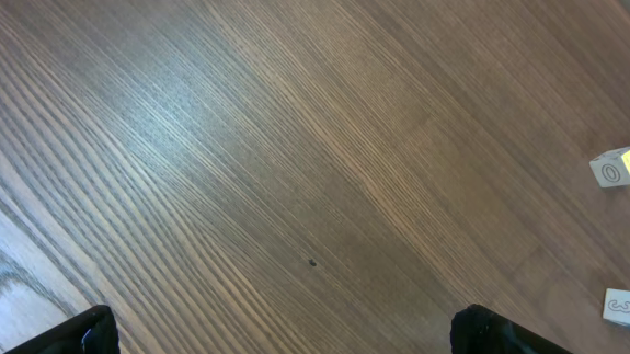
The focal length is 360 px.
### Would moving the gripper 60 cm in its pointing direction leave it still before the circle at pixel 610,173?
no

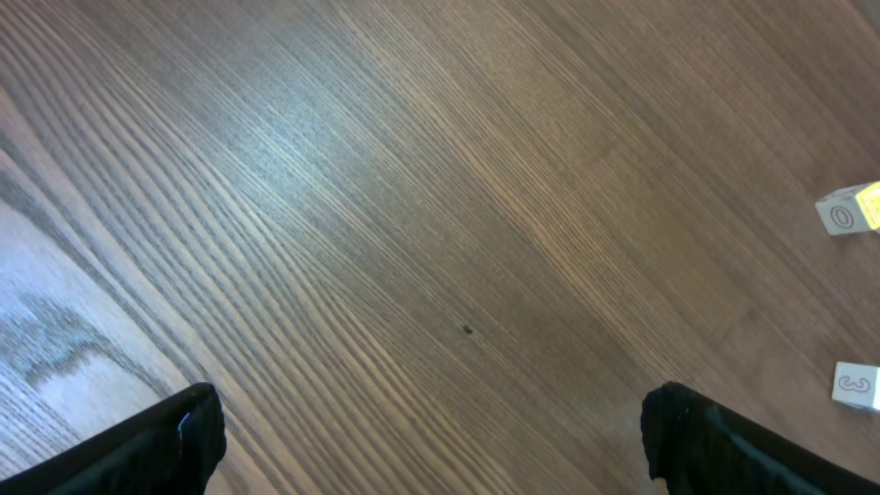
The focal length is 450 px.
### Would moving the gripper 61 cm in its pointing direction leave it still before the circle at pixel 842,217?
no

